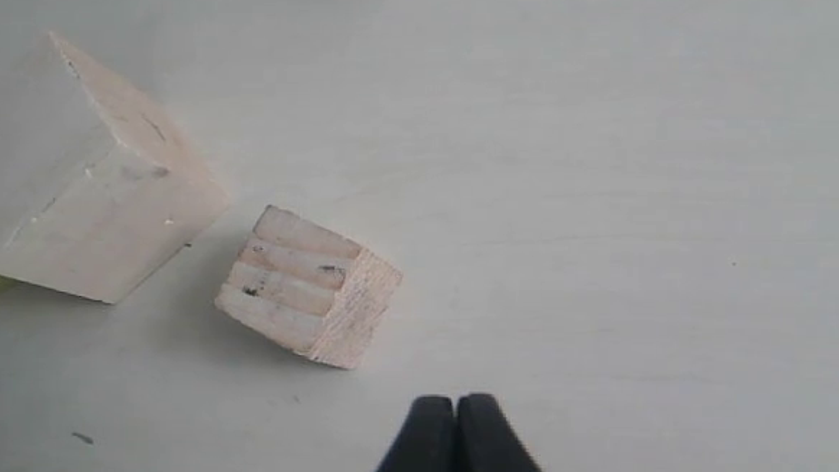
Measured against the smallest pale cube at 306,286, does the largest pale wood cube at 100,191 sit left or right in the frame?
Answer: left
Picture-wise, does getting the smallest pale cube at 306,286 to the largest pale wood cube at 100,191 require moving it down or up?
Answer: up
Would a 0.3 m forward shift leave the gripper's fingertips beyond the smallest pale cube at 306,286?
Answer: yes
